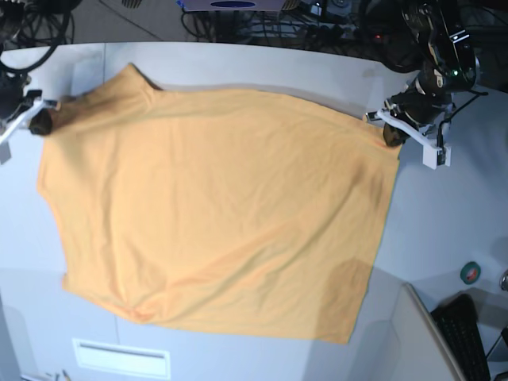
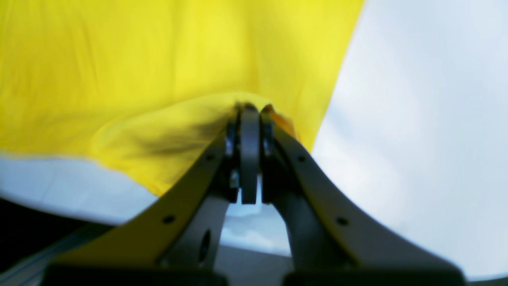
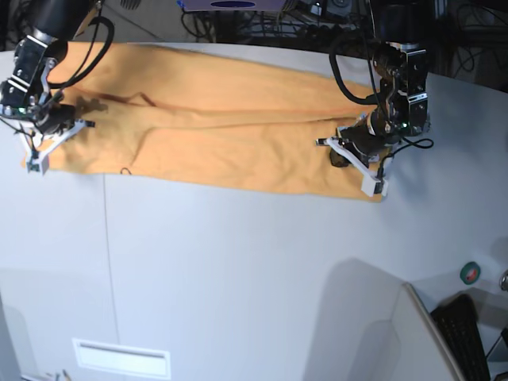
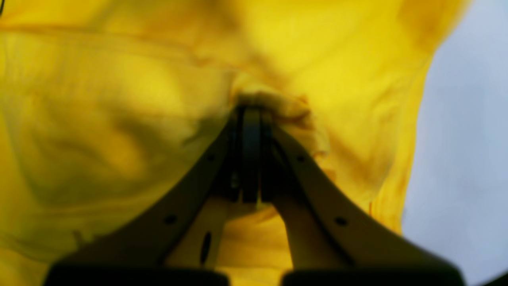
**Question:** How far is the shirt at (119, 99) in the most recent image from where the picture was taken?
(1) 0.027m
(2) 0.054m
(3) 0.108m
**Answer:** 3

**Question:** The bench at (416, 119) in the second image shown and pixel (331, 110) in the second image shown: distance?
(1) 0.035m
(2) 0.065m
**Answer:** 2

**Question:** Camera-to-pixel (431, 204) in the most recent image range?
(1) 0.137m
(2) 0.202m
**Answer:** 1

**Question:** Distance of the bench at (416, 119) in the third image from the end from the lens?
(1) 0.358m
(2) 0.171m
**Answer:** 2

